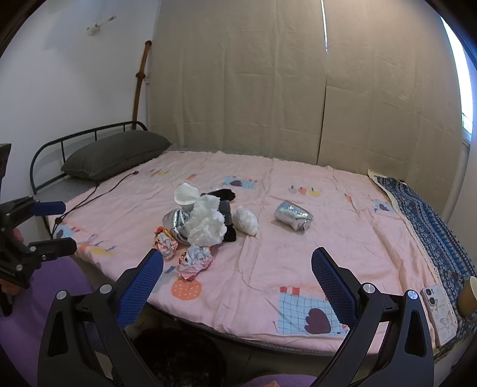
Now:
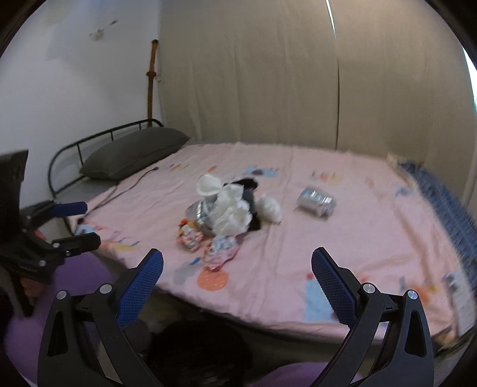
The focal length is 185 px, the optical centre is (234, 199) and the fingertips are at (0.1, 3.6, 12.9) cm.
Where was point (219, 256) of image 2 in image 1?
[194, 266]
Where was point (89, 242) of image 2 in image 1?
[65, 247]
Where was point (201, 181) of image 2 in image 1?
[179, 189]
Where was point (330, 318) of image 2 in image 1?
[304, 330]
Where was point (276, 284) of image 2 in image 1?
[249, 296]
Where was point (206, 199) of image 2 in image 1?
[183, 208]
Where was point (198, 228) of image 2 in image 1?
[174, 236]
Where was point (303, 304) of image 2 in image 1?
[276, 317]
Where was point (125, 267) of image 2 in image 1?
[101, 270]
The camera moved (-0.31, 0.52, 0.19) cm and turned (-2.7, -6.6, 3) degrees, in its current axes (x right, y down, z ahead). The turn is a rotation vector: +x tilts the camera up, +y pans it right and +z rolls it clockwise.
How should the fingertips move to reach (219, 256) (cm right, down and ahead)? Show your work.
Match in image 1: (194, 266)
Lens distortion: small
With the camera's turn undone = (194, 266) rotated by (2.7, 6.6, -3) degrees = (219, 257)
Parallax in y = 257 − 256 = 1 px, too small to triangulate
Estimated depth ≈ 27.6 cm
Right of the camera ≈ -2.3 cm
Down from the camera ≈ 8.8 cm
Offset = (right, down, depth) − fingertips = (-2.3, 8.8, 27.6) − (0.1, 3.6, 12.9) = (-2.4, 5.2, 14.7) cm
Between the fingers? no
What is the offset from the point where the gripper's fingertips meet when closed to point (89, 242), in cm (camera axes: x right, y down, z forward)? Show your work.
Match in image 1: (65, 247)
Lens distortion: too large to triangulate
Estimated depth ≈ 13.3 cm
Right of the camera ≈ -14.1 cm
Down from the camera ≈ 4.2 cm
Offset = (right, down, depth) − fingertips = (-14.1, 4.2, 13.3) − (0.1, 3.6, 12.9) = (-14.2, 0.6, 0.4) cm
Between the fingers? no
